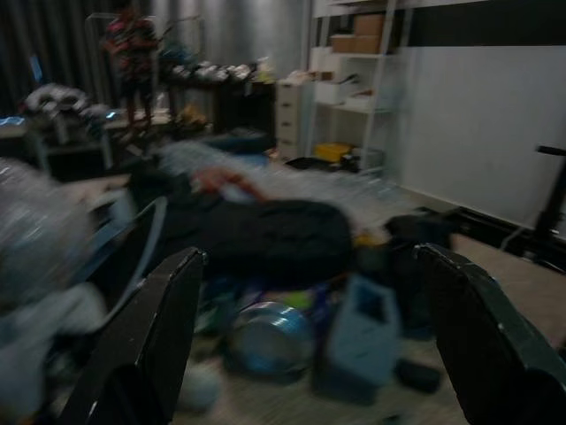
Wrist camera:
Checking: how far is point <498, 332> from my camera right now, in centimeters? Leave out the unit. 7.0
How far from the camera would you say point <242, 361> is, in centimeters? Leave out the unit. 26.0
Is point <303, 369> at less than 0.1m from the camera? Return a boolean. false
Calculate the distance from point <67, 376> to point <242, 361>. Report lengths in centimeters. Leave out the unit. 11.4
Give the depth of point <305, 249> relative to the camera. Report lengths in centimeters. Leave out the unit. 29.4
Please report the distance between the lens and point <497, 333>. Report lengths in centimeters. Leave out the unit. 7.1
